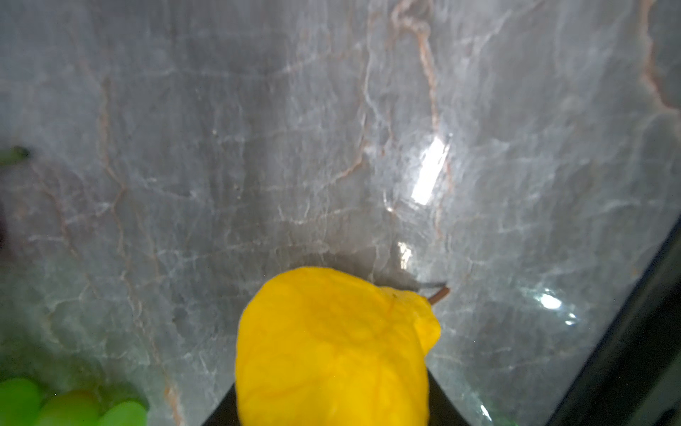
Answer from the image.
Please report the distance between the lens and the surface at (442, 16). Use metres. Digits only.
0.07
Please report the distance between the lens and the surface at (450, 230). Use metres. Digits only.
0.08
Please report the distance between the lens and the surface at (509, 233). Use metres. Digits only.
0.08
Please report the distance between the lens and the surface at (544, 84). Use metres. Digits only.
0.07
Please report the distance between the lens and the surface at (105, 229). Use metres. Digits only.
0.08
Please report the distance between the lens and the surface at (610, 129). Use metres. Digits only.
0.07
